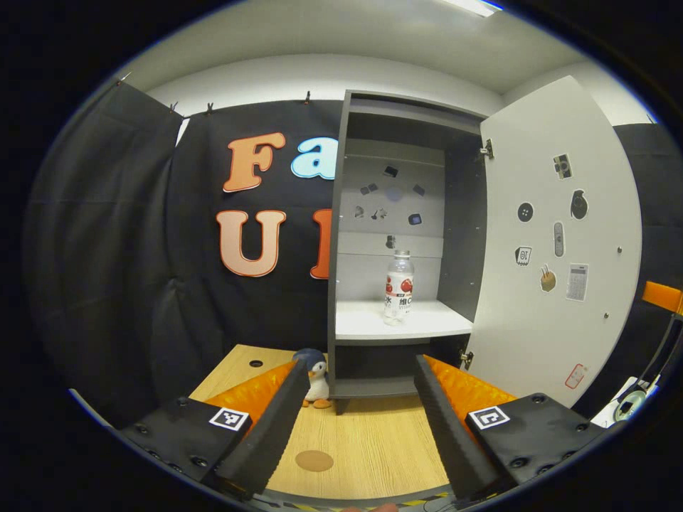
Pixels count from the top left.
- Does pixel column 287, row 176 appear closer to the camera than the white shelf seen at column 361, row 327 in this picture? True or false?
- false
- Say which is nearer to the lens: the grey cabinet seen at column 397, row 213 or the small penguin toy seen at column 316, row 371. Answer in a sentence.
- Of the two, the grey cabinet seen at column 397, row 213 and the small penguin toy seen at column 316, row 371, the one nearest the camera is the small penguin toy.
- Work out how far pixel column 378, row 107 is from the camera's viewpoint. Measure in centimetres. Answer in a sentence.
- Relative to the camera, pixel column 378, row 107 sits at a depth of 43 centimeters.
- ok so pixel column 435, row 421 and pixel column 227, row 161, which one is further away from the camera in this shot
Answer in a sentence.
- In this photo, of pixel column 435, row 421 and pixel column 227, row 161, the more distant one is pixel column 227, row 161.
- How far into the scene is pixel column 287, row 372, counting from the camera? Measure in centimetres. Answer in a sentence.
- From the viewpoint of this photo, pixel column 287, row 372 is 13 centimeters away.
